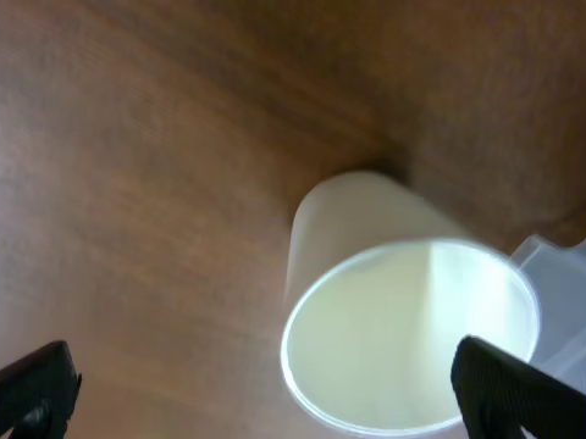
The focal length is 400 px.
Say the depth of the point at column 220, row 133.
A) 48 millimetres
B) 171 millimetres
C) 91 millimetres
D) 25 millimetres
B
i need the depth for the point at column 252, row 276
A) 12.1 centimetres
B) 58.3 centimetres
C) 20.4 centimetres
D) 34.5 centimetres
C
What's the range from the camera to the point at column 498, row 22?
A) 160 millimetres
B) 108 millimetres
A
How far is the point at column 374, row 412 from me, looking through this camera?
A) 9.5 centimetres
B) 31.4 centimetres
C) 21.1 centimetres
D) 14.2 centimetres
D
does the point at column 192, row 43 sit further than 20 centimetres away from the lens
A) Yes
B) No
B
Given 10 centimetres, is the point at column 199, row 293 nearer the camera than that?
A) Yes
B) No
B
